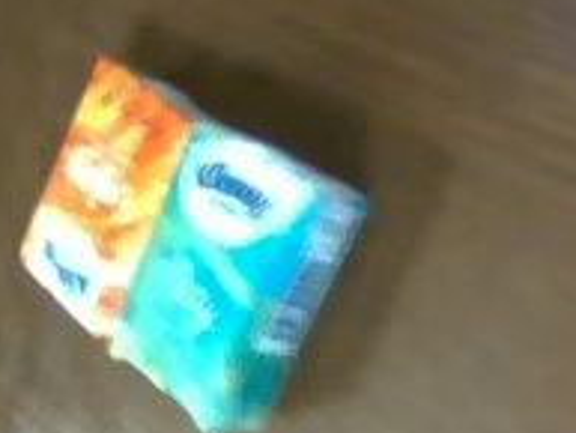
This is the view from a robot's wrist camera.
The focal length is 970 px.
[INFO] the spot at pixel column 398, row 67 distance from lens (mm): 277
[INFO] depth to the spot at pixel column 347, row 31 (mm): 290
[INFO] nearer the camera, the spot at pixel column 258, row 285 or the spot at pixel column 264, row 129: spot at pixel column 258, row 285
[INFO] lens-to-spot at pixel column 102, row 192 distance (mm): 305
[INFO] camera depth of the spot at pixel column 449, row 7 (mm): 270
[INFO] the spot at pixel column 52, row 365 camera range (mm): 349
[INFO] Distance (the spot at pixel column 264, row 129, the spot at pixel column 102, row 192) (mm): 54
